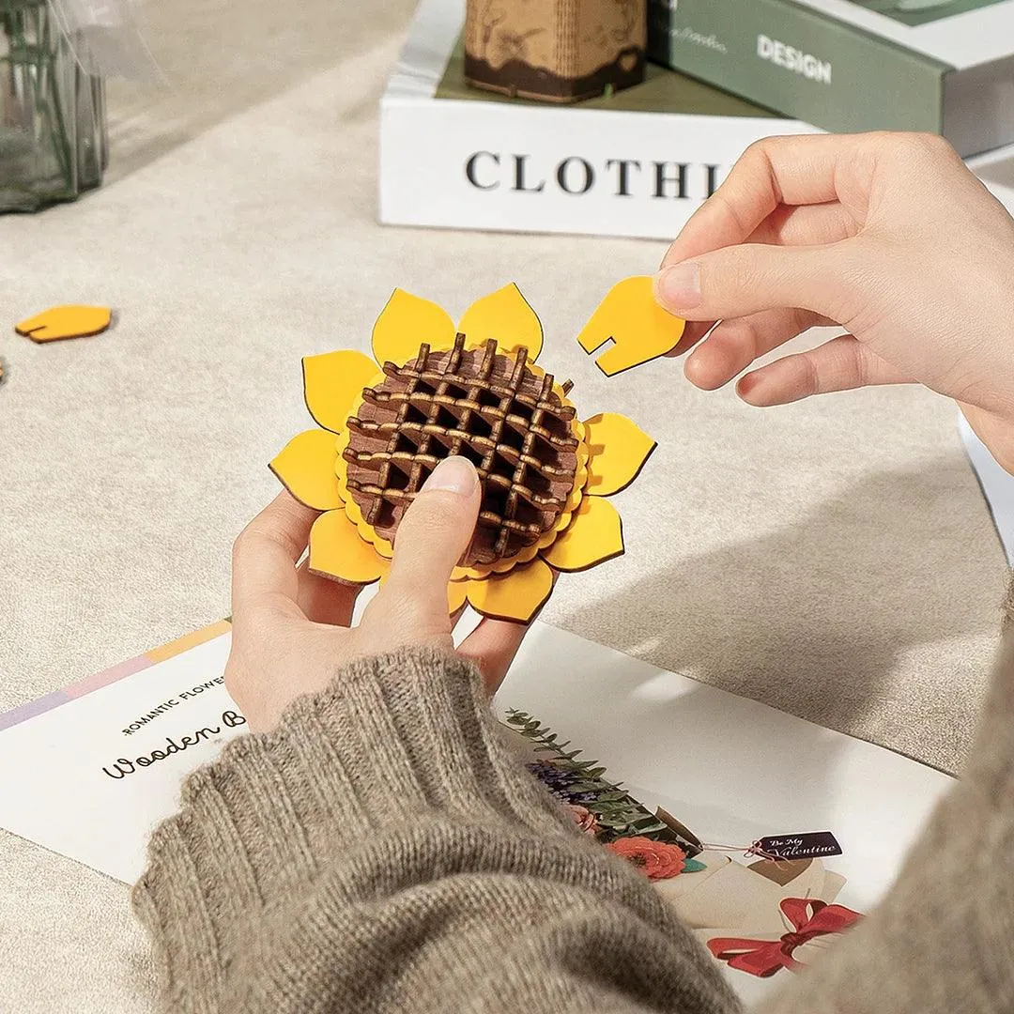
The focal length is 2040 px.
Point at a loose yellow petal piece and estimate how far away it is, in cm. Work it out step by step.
Position in the image: (631, 327)
Opposite edges: (595, 360), (658, 305)
Size in the image = sqrt((658 - 595)^2 + (360 - 305)^2) = 84 px
Physical size: about 2.5 cm
Depth = focal length * physical size / size in the image = 2040 * 2.5 / 84 = 60.7 cm
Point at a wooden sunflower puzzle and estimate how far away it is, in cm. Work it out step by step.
Position in the image: (477, 425)
Opposite edges: (294, 437), (644, 461)
Size in the image = sqrt((644 - 294)^2 + (461 - 437)^2) = 351 px
Physical size: about 10.2 cm
Depth = focal length * physical size / size in the image = 2040 * 10.2 / 351 = 59.3 cm
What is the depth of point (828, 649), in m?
0.684
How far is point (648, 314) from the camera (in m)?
0.624
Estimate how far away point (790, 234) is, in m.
0.677
